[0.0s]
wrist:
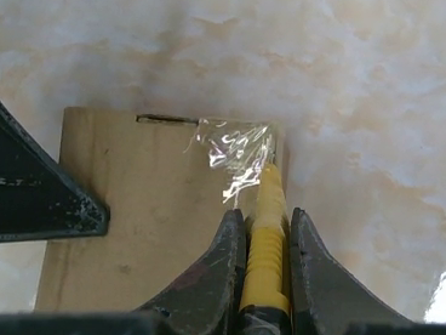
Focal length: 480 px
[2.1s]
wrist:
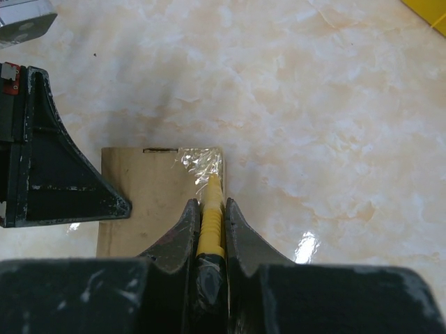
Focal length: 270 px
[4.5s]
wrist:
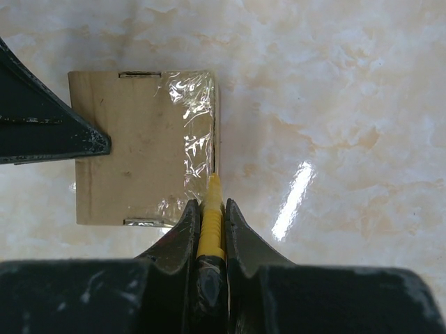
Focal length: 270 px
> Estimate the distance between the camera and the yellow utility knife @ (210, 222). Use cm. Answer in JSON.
{"value_cm": 11.5}
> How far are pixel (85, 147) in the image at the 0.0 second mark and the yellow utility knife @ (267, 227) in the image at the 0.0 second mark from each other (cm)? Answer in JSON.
{"value_cm": 12.9}
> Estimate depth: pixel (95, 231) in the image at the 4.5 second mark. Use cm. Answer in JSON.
{"value_cm": 26.5}
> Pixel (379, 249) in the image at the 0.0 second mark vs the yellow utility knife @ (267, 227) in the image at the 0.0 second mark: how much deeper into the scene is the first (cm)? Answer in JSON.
{"value_cm": 12.7}
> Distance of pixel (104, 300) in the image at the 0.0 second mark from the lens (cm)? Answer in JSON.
{"value_cm": 22.8}
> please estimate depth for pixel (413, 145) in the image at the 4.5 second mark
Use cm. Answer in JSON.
{"value_cm": 24.7}
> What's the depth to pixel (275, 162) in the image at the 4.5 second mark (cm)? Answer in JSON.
{"value_cm": 25.2}
